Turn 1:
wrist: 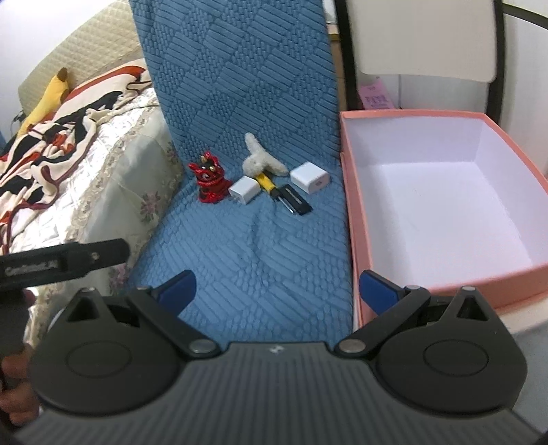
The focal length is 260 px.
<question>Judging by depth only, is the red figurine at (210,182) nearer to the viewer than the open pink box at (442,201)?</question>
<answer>No</answer>
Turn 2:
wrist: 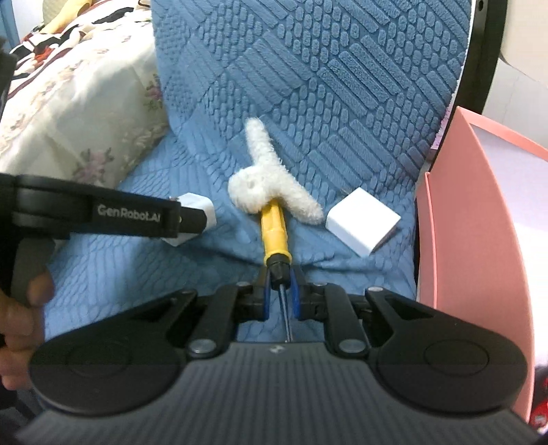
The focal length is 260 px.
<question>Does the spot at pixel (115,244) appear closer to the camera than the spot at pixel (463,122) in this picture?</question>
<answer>No</answer>
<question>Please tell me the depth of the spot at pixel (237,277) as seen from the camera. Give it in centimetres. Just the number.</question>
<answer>20.3</answer>
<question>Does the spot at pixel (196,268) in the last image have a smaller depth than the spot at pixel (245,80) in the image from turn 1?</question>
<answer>Yes</answer>
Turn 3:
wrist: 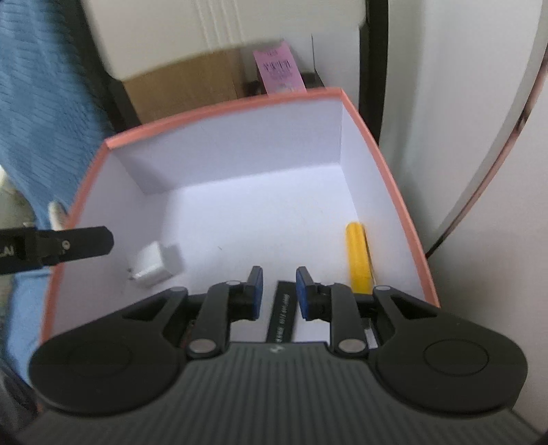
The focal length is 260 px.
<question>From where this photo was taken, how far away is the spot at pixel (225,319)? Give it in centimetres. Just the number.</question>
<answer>7.0</answer>
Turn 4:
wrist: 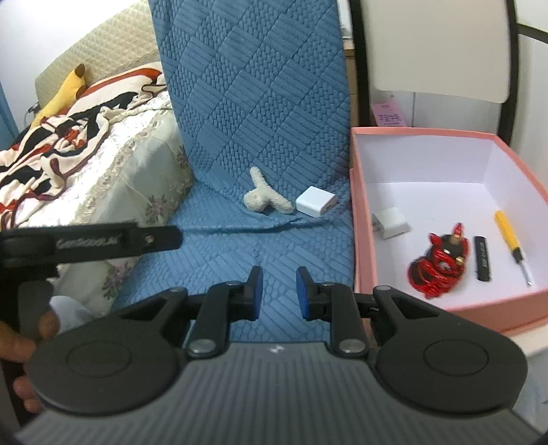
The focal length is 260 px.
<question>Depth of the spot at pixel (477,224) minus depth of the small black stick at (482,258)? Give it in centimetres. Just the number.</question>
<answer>4.5</answer>
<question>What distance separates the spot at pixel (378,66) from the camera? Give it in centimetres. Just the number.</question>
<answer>31.8</answer>
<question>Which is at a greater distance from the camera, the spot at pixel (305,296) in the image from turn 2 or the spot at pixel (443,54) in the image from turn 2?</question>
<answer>spot at pixel (443,54) in the image from turn 2</answer>
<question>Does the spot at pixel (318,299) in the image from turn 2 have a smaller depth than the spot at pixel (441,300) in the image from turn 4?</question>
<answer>Yes</answer>
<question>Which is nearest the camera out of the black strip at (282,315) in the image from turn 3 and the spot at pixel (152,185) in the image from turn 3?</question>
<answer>black strip at (282,315) in the image from turn 3</answer>
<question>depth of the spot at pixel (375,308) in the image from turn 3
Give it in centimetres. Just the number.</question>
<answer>8.3</answer>
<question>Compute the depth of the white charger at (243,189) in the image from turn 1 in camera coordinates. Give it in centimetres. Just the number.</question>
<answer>42.9</answer>
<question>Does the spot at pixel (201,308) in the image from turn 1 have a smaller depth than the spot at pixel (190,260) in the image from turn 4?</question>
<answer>Yes</answer>
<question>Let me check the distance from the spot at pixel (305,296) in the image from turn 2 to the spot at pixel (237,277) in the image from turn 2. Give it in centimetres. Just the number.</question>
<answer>11.3</answer>
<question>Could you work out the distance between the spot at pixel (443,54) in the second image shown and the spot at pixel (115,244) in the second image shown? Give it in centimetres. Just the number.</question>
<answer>35.1</answer>
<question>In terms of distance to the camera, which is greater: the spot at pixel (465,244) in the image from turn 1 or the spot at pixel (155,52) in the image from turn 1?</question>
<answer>spot at pixel (155,52) in the image from turn 1</answer>
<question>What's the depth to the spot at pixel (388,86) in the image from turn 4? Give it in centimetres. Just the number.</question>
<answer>33.6</answer>
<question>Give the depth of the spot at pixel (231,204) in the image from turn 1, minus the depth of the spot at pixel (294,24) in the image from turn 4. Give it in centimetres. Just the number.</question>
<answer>14.2</answer>
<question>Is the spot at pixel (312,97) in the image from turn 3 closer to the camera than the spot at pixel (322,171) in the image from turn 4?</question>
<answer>Yes</answer>
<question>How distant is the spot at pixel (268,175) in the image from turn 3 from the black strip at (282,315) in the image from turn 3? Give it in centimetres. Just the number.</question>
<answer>16.4</answer>
